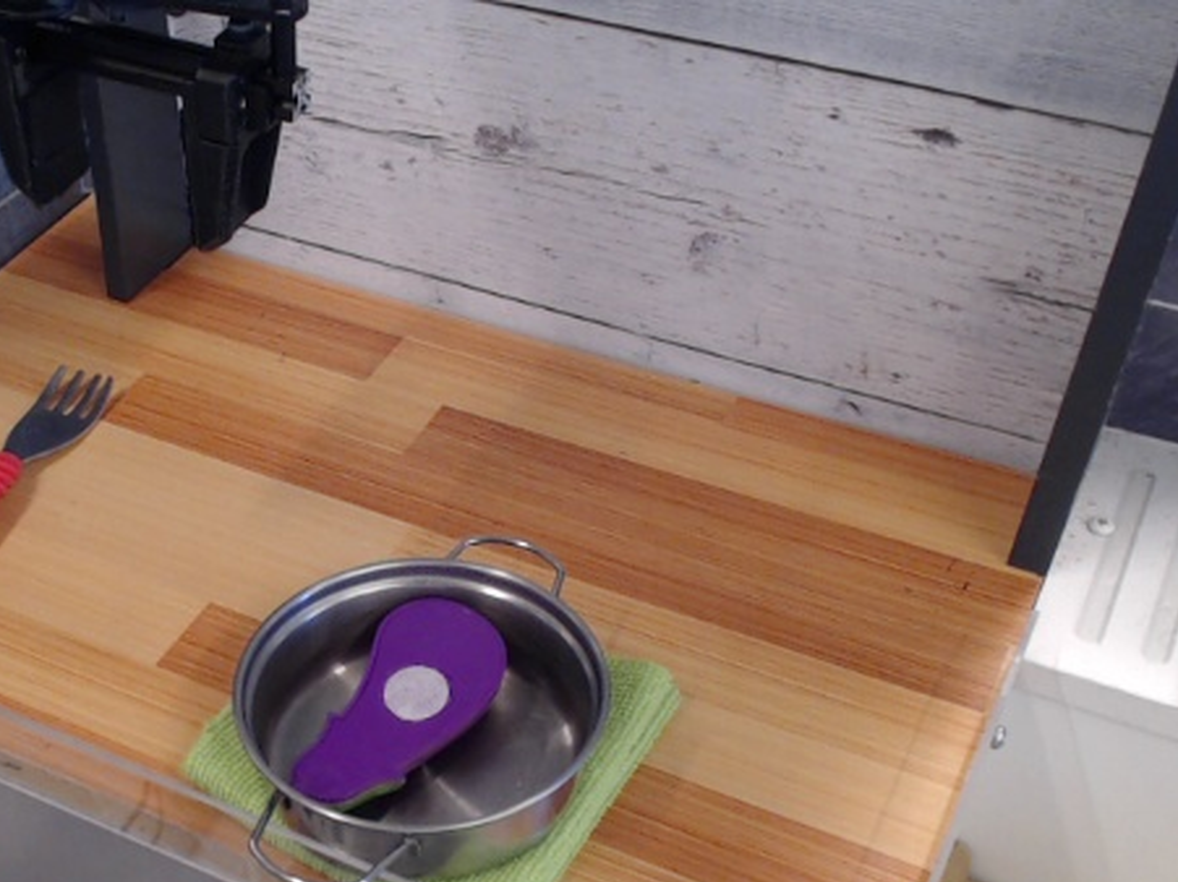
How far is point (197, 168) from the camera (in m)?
0.403
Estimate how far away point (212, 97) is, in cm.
38.6
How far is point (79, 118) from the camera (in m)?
0.443
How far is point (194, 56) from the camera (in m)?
0.397
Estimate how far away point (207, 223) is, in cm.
41.4
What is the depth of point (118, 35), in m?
0.405
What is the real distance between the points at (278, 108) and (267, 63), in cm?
1.1
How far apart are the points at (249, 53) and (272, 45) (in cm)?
0.7
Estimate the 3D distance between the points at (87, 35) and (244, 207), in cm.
5.8
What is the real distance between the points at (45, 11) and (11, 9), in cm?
1.1
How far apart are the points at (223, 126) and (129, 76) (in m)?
0.034
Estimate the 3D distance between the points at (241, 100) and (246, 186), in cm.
3.8
